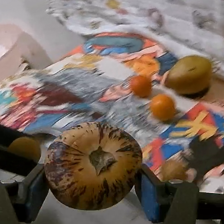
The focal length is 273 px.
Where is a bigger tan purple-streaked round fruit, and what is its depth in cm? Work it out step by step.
Position in the image: (93, 169)
Edge pixels: (43, 170), (142, 161)
Size in pixels = √((142 − 43)² + (170 − 161)²) = 99 px
True size ≈ 4.7 cm
Depth = focal length × true size / size in pixels = 273 × 4.7 / 99 = 13.0 cm
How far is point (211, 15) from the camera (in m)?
0.369
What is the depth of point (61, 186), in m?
0.119
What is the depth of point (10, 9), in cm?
107.8
